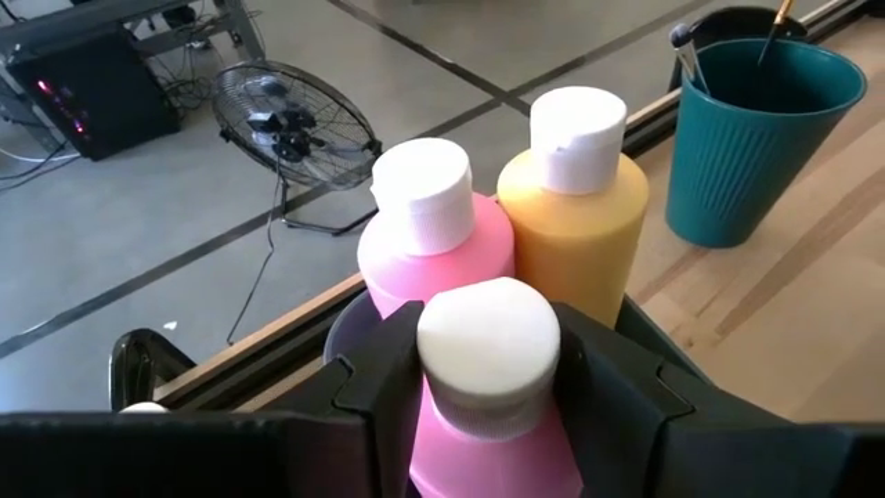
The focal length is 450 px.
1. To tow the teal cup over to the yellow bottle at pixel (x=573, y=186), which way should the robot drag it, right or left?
left
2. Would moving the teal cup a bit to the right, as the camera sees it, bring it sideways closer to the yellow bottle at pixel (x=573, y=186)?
no
